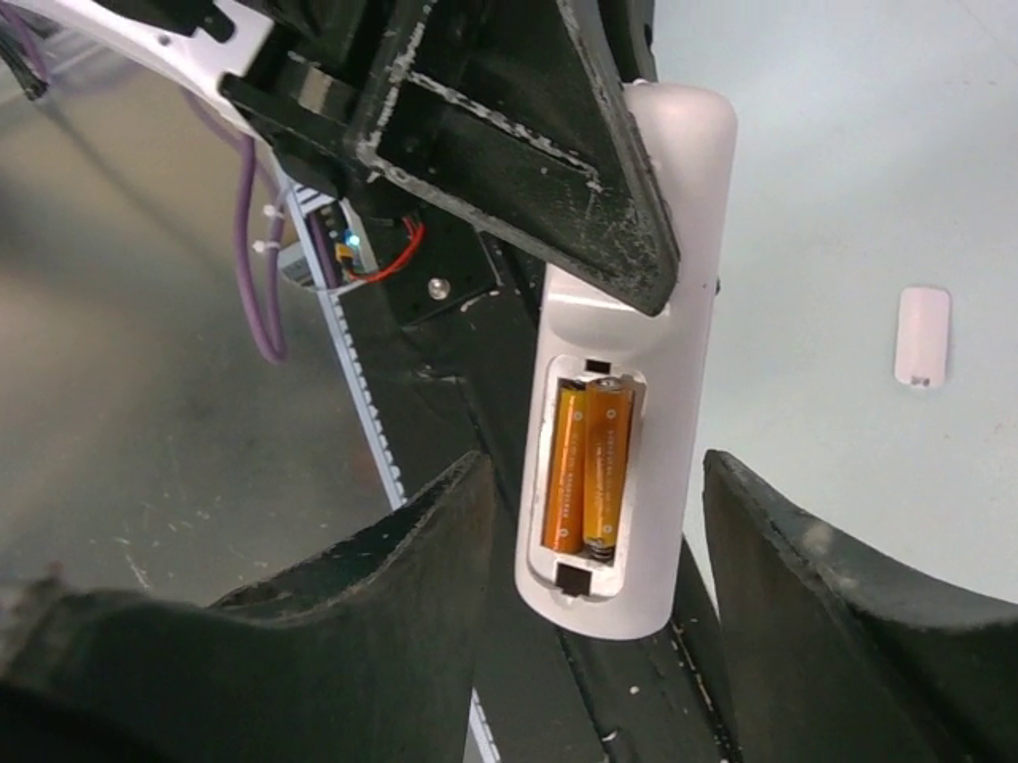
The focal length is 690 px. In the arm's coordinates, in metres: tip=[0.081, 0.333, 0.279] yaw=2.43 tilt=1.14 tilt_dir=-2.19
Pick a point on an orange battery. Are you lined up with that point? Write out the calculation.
Orange battery: at (568, 437)
Going straight down, the gripper lands at: (614, 474)
Error right in the picture ≈ -0.011 m
Error up in the picture ≈ 0.009 m
Picture right, in the arm's axes = (cos(yaw), sin(yaw)) = (cos(2.43), sin(2.43)) = (-0.757, 0.653)
Picture up, in the arm's axes = (-sin(yaw), cos(yaw)) = (-0.653, -0.757)
Move = error right * picture right + error up * picture up = -0.011 * (-0.757, 0.653) + 0.009 * (-0.653, -0.757) = (0.002, -0.014) m
Target = tip + move = (0.081, 0.333) + (0.002, -0.014) = (0.083, 0.319) m
Length of the move = sqrt(0.002^2 + (-0.014)^2) = 0.014 m
Lined up (within 0.02 m)? 0.014 < 0.02, so yes
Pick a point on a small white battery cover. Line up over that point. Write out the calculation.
Small white battery cover: at (924, 302)
Going straight down, the gripper lands at: (614, 474)
Error right in the picture ≈ 0.143 m
Error up in the picture ≈ 0.126 m
Picture right, in the arm's axes = (cos(yaw), sin(yaw)) = (cos(2.43), sin(2.43)) = (-0.757, 0.653)
Picture up, in the arm's axes = (-sin(yaw), cos(yaw)) = (-0.653, -0.757)
Move = error right * picture right + error up * picture up = 0.143 * (-0.757, 0.653) + 0.126 * (-0.653, -0.757) = (-0.191, -0.002) m
Target = tip + move = (0.081, 0.333) + (-0.191, -0.002) = (-0.110, 0.331) m
Length of the move = sqrt((-0.191)^2 + (-0.002)^2) = 0.191 m
Lined up before moving (within 0.02 m)? 0.191 >= 0.02, so no
